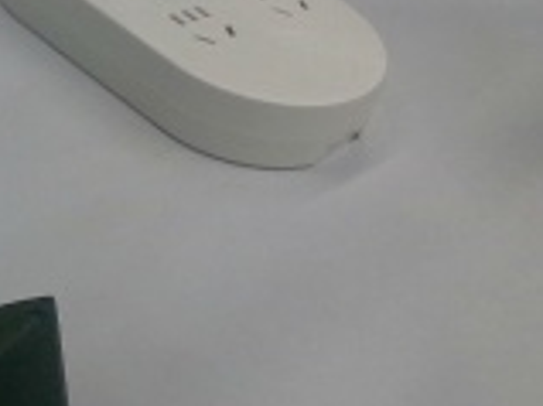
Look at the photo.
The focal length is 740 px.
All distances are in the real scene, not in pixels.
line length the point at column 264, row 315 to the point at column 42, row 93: 4.8 inches.
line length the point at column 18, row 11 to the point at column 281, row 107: 4.7 inches.
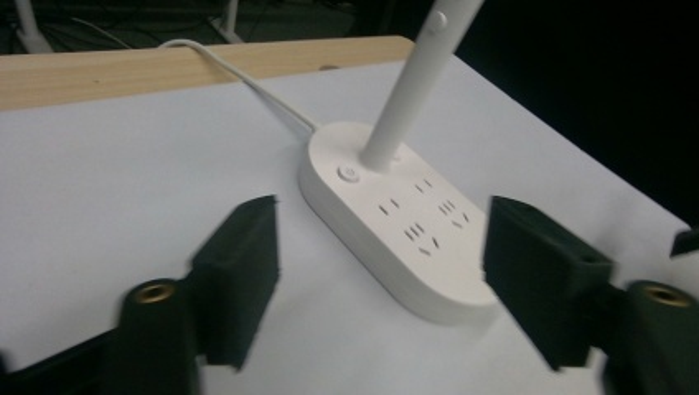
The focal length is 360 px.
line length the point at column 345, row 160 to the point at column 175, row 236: 4.8 inches.
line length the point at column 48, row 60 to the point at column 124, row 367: 14.2 inches.
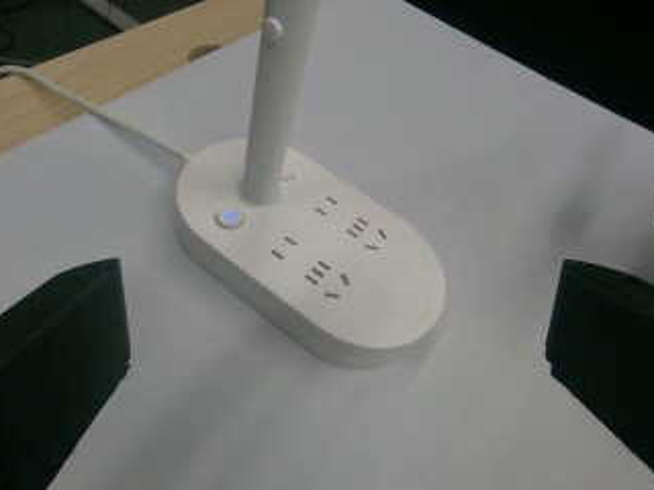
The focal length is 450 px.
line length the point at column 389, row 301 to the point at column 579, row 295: 6.7 inches.
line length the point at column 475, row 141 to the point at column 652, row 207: 6.6 inches.
